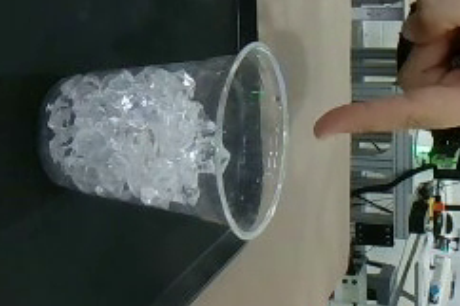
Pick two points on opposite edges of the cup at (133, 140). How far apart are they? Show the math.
Real size ≈ 12.7 cm
Edge pixels: (38, 140), (286, 140)
Size in the image = 286 - 38 = 248 px
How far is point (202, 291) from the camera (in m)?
0.484
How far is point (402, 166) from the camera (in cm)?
216.0
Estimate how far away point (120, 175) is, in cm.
30.7
